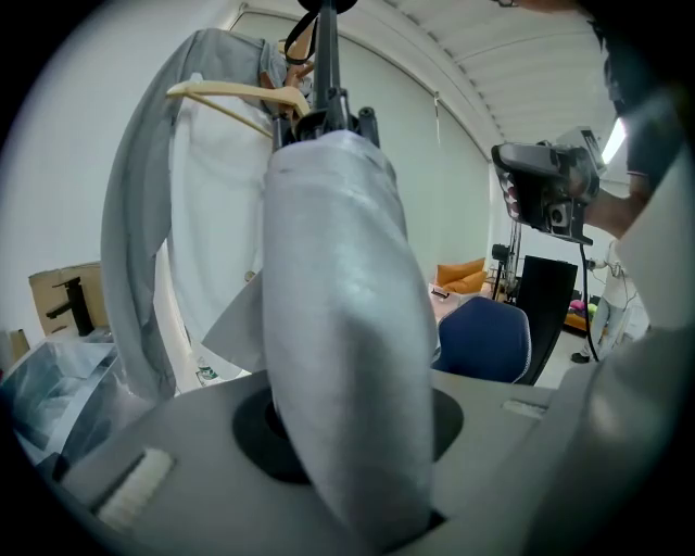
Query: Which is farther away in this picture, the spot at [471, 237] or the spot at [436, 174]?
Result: That would be the spot at [471, 237].
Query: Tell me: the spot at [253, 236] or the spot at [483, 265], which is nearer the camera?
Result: Looks like the spot at [253, 236].
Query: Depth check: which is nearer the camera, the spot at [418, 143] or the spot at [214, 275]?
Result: That's the spot at [214, 275].
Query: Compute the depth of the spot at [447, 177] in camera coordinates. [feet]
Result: Around 4.3 feet.
